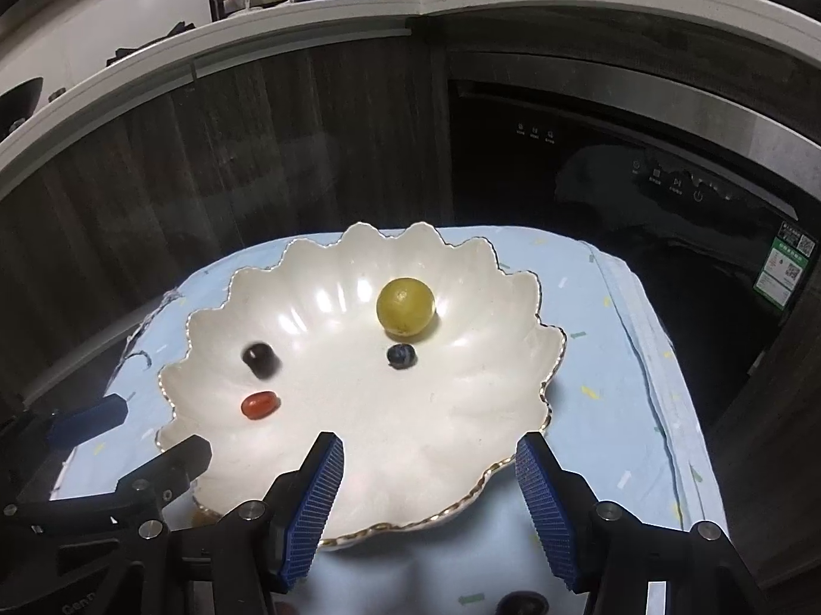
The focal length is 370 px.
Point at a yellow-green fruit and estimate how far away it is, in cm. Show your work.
Position in the image: (406, 302)
Endpoints: (405, 277), (405, 337)
Span in the image = 337 - 277 = 60 px
Real span ≈ 4.8 cm
Distance from the camera = focal length * real span / span in the image = 370 * 4.8 / 60 = 29.6 cm
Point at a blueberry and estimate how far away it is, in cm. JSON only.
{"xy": [402, 355], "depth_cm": 28.3}
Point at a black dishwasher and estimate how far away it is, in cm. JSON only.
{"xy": [720, 247], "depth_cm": 28.8}
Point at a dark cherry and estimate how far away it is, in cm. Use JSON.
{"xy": [521, 611], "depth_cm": 14.5}
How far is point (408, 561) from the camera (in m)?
0.189
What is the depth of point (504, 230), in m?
0.431
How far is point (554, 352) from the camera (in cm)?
21.1
